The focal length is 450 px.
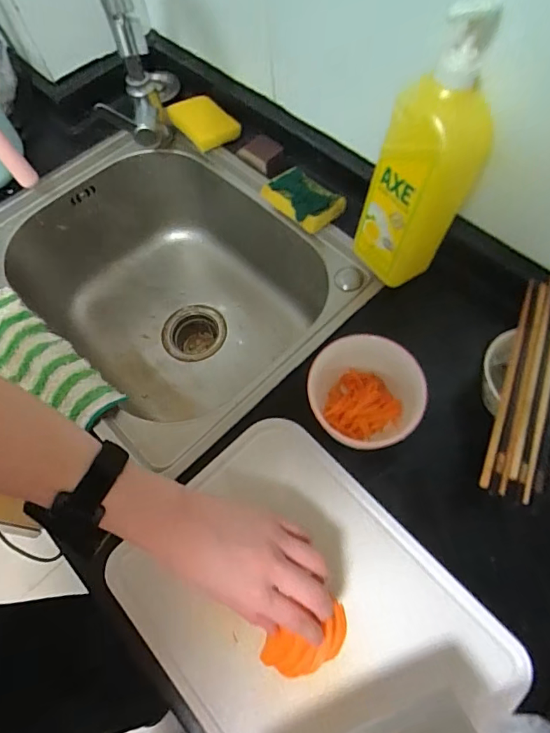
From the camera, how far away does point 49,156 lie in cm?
78.2

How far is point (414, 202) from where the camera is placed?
1.483 ft

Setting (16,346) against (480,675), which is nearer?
(480,675)

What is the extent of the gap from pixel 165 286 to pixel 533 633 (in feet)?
2.407

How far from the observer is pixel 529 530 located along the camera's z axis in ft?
1.404

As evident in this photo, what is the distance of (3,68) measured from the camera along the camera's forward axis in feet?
2.433

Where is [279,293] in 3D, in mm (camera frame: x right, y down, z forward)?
(7, -125, 775)

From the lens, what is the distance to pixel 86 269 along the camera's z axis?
77.8 centimetres

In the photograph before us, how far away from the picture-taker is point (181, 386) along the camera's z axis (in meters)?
0.748

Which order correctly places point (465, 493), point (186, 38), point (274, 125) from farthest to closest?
point (186, 38) > point (274, 125) > point (465, 493)

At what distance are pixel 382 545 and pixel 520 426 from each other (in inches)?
6.81

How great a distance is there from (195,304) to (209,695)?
58.3cm

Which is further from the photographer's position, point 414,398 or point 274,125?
point 274,125

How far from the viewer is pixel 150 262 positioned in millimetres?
858

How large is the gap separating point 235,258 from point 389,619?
24.77 inches

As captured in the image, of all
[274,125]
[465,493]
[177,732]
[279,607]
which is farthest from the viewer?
[177,732]

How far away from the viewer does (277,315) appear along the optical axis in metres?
0.770

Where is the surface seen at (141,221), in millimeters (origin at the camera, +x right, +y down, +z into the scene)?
(-237, -259, 807)

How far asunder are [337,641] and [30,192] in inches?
27.75

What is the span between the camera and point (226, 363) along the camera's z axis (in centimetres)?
76.1

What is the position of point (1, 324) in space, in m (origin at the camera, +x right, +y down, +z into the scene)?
(-0.342, -0.053, 0.578)

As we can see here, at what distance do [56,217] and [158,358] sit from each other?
270mm

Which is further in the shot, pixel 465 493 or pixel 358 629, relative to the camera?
pixel 465 493
